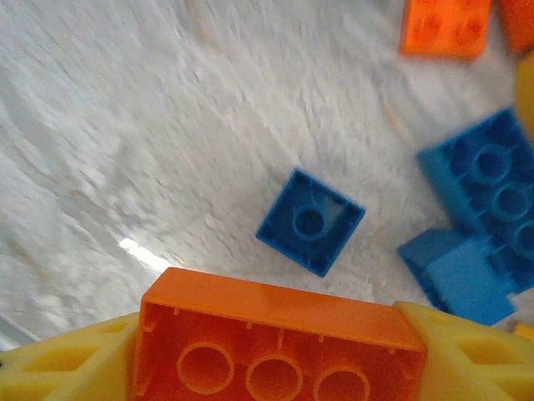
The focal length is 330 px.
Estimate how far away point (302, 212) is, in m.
0.13
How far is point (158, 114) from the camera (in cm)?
15.1
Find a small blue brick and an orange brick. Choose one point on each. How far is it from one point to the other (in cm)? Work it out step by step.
Small blue brick: pixel (312, 220), depth ≈ 13.0 cm
Orange brick: pixel (442, 28), depth ≈ 13.1 cm
Offset in the image plane ≈ 9.4 cm
Depth offset = 13.1 − 13.0 = 0.1 cm
Distance = √(offset in the image plane² + depth offset²) = √(9.4² + 0.1²) = 9.4 cm
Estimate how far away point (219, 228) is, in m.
0.15
